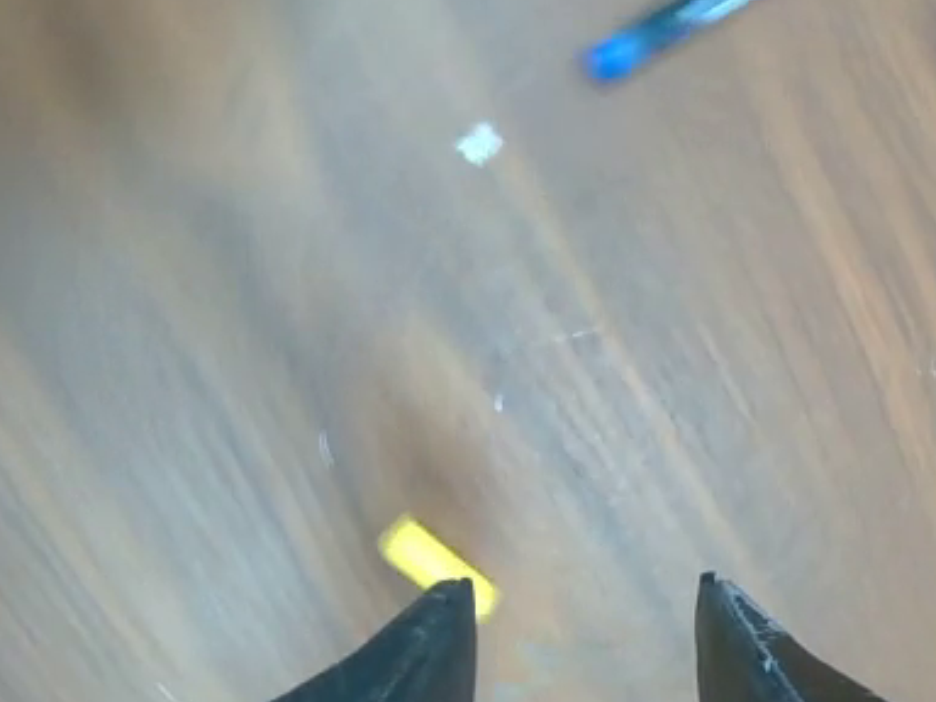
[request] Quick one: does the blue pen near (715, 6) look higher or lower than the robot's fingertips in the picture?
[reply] In the picture, the blue pen near (715, 6) appears higher than the robot's fingertips.
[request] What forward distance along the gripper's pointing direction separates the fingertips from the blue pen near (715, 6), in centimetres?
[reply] Something like 18.1 cm.
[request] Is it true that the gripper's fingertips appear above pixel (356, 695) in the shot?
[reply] Yes.
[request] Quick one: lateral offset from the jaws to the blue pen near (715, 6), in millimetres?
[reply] 34 mm to the right to line up with the blue pen near (715, 6).
